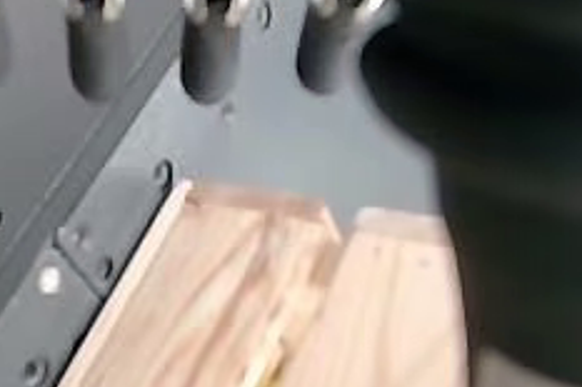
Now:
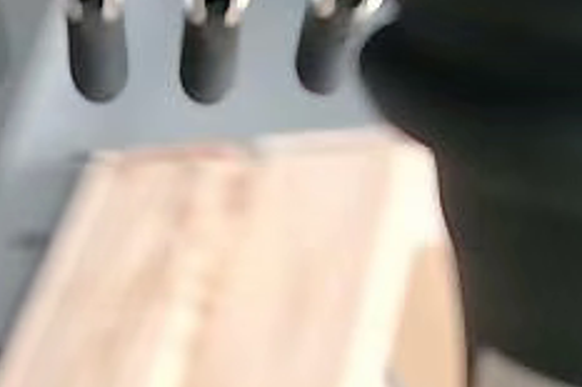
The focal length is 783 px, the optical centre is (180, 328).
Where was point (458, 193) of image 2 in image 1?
on the gripper
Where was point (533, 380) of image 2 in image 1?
on the gripper
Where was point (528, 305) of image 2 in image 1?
on the gripper
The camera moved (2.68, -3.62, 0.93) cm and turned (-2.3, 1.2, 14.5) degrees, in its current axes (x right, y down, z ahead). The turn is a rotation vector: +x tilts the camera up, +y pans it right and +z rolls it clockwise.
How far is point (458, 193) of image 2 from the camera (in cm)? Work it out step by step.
Same point in image 1: it moves with the camera, so can't triangulate
Estimated depth ≈ 6.4 cm
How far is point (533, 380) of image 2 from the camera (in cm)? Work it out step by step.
Same point in image 1: it moves with the camera, so can't triangulate
Estimated depth ≈ 6.8 cm
